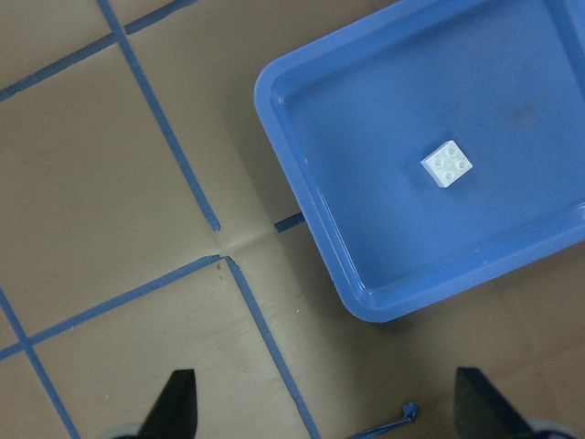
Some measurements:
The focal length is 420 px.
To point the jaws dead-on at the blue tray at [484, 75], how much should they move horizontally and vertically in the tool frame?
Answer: right: 0.177 m, then up: 0.174 m
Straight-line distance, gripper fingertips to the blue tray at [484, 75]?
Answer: 0.373 m
